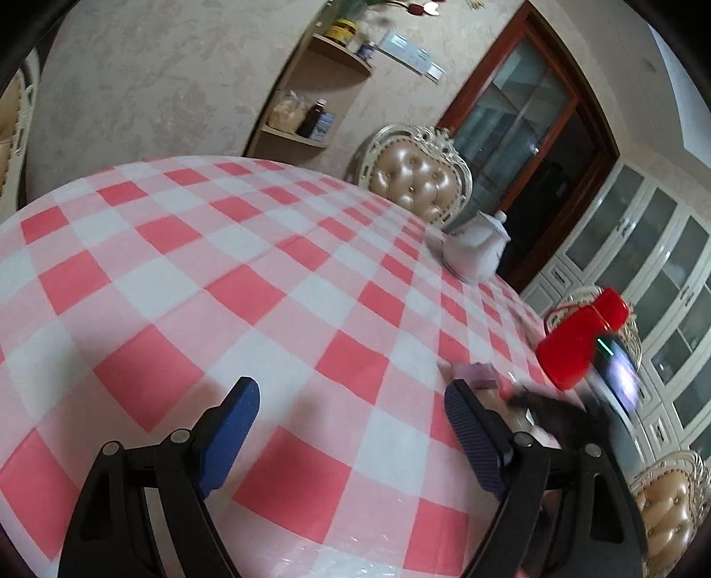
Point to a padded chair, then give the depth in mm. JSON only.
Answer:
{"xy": [413, 177], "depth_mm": 1030}

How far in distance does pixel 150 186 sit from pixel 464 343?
439mm

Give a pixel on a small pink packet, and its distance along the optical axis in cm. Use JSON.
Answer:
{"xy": [481, 371], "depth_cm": 25.7}

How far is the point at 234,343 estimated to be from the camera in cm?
16.8

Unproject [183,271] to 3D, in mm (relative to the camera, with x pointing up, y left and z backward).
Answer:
(27, 132, -185)

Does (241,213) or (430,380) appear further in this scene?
(241,213)

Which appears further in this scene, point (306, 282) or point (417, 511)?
point (306, 282)

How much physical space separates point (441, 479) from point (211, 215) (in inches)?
12.82

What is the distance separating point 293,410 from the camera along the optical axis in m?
0.156

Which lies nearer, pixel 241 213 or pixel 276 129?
pixel 241 213

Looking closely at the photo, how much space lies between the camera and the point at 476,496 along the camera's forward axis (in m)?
0.160

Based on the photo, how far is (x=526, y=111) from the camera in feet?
3.333

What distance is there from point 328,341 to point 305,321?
0.079ft

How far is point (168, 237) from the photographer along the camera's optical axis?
20.1cm

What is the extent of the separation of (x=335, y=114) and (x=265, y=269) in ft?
3.098

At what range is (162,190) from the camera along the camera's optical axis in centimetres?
24.4

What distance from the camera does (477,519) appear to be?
0.469ft

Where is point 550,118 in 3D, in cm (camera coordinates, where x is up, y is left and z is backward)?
(115.8, -122.6, -103.5)

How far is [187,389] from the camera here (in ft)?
0.420

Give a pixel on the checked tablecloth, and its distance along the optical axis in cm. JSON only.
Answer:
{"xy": [221, 276], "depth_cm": 20.4}
